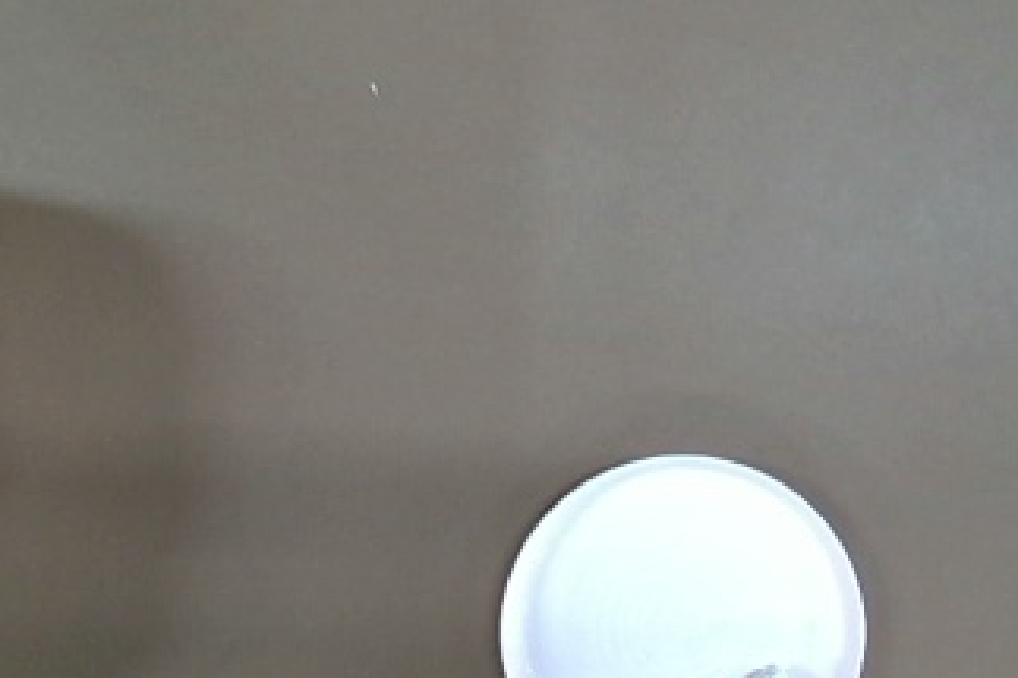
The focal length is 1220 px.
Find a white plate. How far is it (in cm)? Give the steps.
Position in the image: (600, 591)
Edges: (499, 633), (865, 633)
Apparent span = 865 - 499 = 366 px
Physical span ≈ 18.6 cm
Distance = focal length * physical span / apparent span = 1220 * 18.6 / 366 = 62.0 cm
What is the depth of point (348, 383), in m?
0.62
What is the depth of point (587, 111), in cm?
59.7
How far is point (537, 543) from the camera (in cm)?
61.3
